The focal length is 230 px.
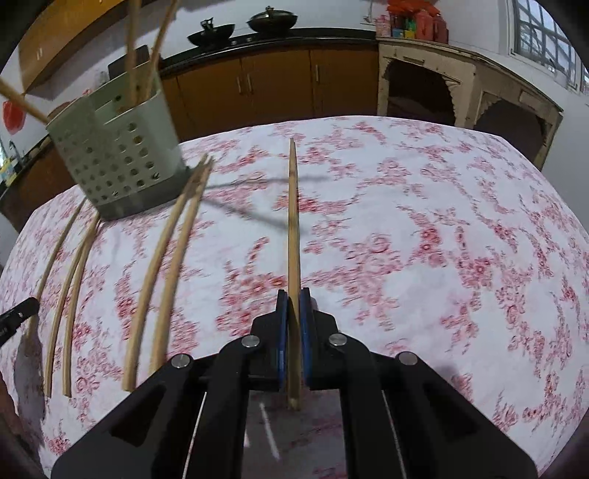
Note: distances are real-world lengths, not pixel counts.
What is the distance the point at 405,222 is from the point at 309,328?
0.403 ft

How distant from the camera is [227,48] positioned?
0.89m

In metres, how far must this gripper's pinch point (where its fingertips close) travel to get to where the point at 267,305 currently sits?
0.02

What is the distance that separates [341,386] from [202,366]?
0.05 m

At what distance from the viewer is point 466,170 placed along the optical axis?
21.5 centimetres

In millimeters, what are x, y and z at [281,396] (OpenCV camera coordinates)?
(-6, 79, 95)

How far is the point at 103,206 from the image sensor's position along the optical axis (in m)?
0.19

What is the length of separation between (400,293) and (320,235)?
6.9 cm

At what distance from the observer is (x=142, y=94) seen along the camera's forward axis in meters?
0.13

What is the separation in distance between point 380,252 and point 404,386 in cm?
10.5

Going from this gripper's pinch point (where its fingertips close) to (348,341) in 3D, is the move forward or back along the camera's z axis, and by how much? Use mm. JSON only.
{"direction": "back", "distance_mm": 51}

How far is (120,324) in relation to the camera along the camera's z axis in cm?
12.3

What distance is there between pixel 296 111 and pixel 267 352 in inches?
54.67

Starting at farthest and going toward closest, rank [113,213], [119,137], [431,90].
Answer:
[431,90] → [113,213] → [119,137]

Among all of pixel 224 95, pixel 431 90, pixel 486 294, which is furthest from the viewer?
pixel 224 95

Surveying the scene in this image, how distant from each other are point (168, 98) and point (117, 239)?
1.29 meters

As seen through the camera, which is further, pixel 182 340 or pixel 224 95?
pixel 224 95

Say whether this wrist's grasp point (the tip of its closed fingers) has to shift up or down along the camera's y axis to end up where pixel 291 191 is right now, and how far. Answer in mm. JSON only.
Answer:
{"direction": "up", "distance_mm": 78}

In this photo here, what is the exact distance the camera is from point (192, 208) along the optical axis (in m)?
0.20

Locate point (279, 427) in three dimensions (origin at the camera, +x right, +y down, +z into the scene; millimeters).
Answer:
(-7, 93, 84)

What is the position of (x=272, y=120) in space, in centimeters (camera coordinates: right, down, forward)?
(-13.1, -71.6, 123.7)

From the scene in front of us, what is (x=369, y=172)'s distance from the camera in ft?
0.70

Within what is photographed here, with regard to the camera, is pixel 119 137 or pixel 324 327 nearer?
pixel 324 327

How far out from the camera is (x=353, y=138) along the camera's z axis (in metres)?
0.26

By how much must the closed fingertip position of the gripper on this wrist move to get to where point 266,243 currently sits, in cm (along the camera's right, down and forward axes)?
(-2.1, -3.4, 3.3)

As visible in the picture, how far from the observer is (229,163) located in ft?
0.80

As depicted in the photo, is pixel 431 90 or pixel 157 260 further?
pixel 431 90
